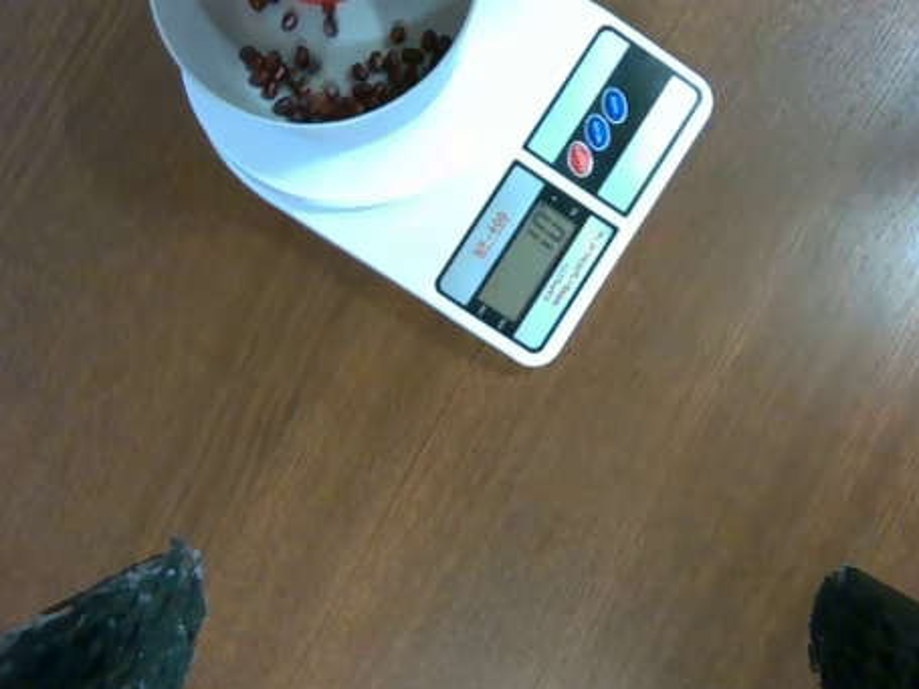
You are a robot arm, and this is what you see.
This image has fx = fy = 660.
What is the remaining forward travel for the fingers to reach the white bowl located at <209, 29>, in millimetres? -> 211 mm
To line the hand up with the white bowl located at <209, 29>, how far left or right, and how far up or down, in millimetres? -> 119 mm to the left, 78 mm up
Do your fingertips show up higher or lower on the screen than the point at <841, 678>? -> higher
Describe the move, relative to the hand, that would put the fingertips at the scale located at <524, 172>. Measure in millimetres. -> 3 mm to the right, 21 mm up, 227 mm forward
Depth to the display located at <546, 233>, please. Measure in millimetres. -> 292 mm
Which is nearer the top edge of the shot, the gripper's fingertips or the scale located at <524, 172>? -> the scale located at <524, 172>
